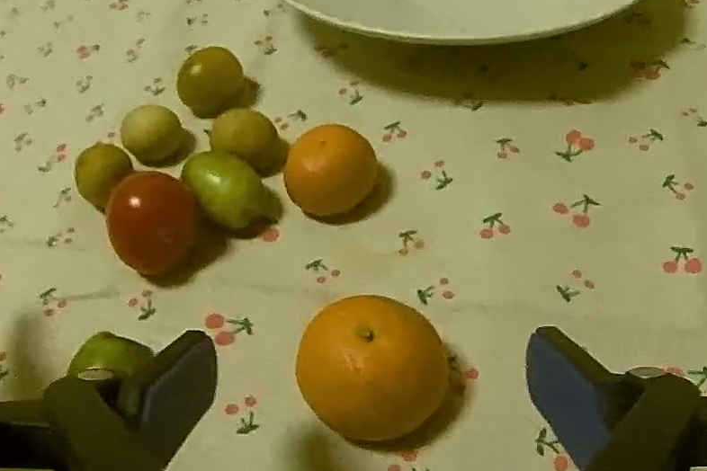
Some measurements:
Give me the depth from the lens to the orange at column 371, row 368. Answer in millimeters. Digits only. 172
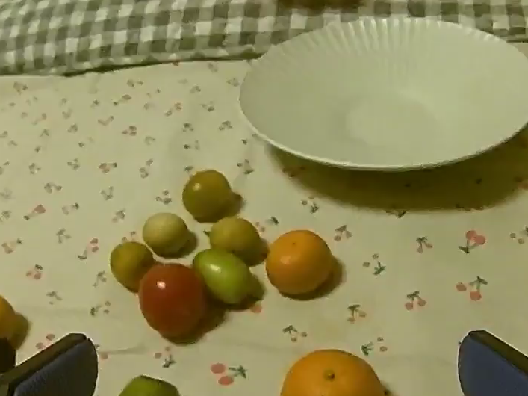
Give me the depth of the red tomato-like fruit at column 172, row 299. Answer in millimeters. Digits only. 271
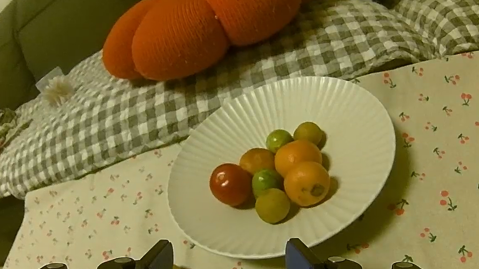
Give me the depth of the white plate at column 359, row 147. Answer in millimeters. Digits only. 247
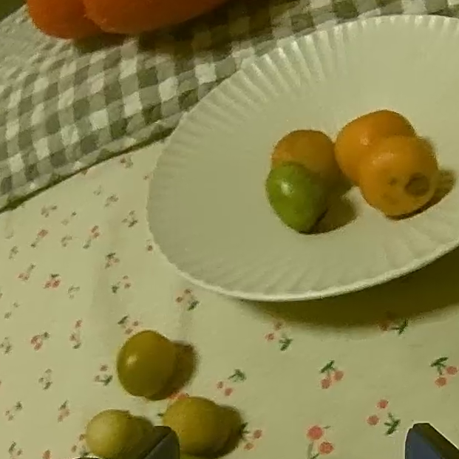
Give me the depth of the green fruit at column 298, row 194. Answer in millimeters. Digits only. 254
